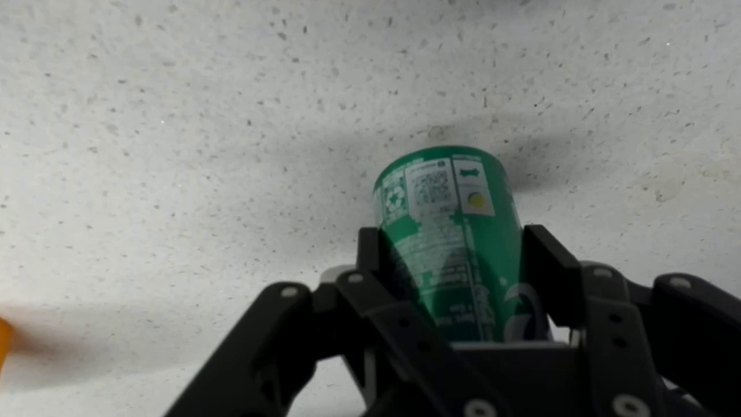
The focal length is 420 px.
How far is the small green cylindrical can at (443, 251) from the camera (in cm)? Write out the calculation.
Physical size ≈ 4.6 cm
Opposite edges: (395, 264), (520, 231)
Size in the image = sqrt((520 - 395)^2 + (264 - 231)^2) = 129 px
Depth = focal length * physical size / size in the image = 420 * 4.6 / 129 = 15.0 cm
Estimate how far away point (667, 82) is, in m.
0.185
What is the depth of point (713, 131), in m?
0.211
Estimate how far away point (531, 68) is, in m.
0.171
